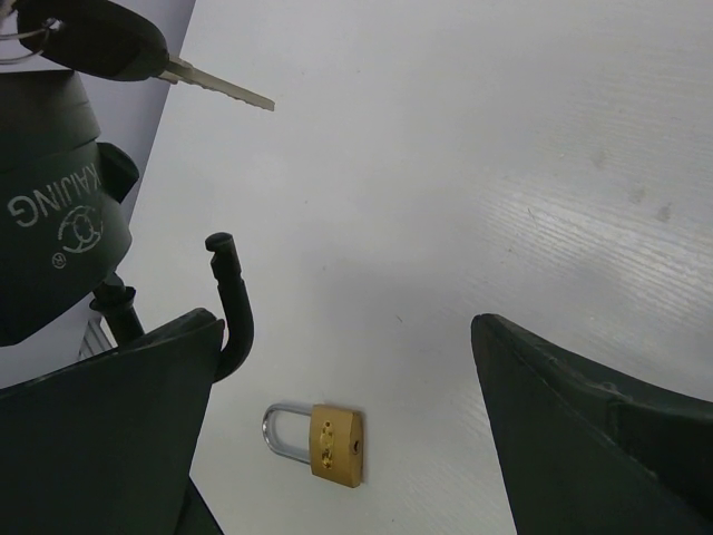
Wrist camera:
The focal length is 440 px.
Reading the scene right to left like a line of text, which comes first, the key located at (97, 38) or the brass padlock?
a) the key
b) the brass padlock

b)

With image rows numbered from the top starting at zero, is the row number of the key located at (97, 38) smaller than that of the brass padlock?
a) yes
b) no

a)

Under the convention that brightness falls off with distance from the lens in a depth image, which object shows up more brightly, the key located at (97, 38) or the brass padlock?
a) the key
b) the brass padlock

a)

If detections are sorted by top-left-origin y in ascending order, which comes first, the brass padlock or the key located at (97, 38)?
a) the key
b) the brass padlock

a)

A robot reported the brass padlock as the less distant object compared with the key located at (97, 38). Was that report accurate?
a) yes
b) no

b)

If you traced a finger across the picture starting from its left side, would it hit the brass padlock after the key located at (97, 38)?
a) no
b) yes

b)

